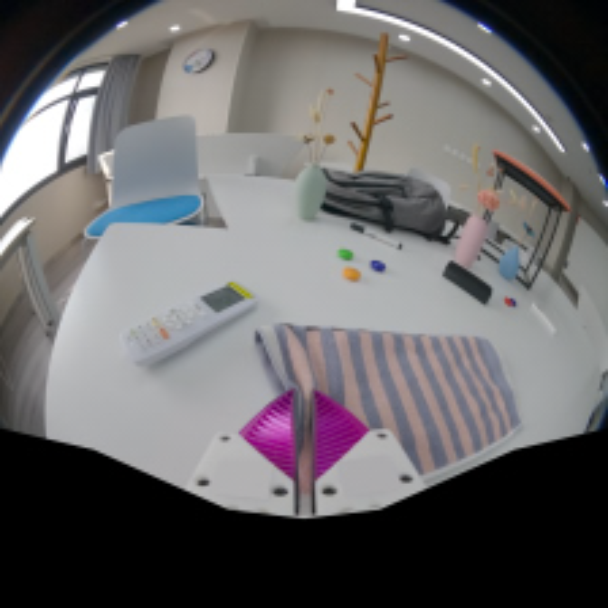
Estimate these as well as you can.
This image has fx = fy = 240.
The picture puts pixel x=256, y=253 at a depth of 40.3 cm.
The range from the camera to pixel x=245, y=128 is 204.2 cm.
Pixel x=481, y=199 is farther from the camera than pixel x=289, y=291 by 10.7 cm.
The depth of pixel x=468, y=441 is 16.5 cm.
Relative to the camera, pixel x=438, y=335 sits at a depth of 31.1 cm.
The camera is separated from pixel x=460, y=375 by 24.1 cm.
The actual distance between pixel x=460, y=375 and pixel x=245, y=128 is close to 283.8 cm.
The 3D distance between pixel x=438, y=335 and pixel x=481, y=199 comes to 43.2 cm.
